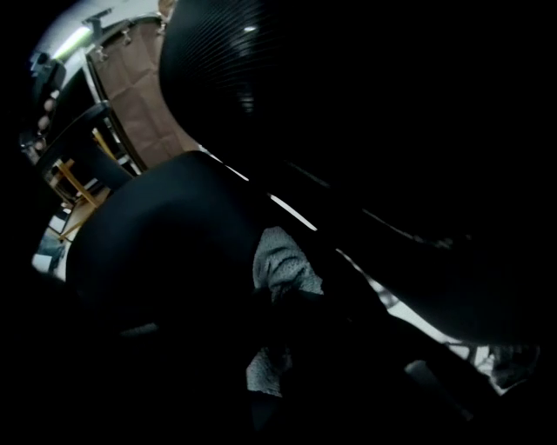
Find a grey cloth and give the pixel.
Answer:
[284,267]

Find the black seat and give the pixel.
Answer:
(166,253)

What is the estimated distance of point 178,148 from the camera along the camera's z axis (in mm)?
528

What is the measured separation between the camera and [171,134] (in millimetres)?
462

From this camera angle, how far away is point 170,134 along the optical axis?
458mm
